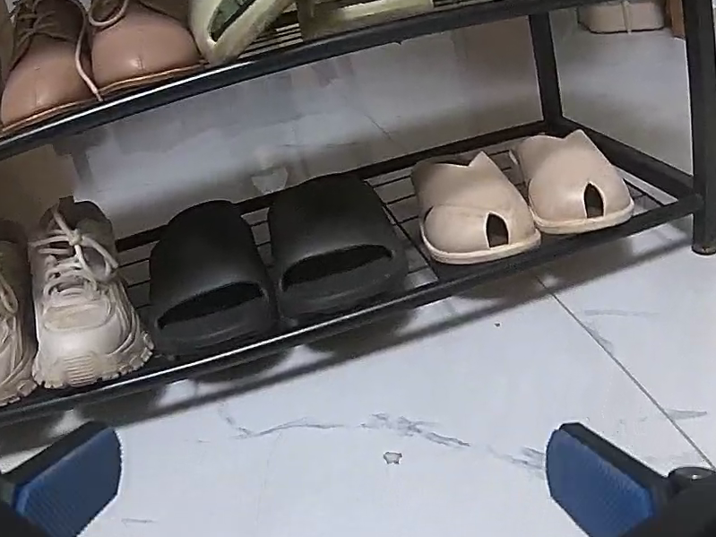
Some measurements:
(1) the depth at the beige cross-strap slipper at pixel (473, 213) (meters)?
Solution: 0.585 meters
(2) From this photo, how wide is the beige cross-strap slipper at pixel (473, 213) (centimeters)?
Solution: 9.9 centimeters
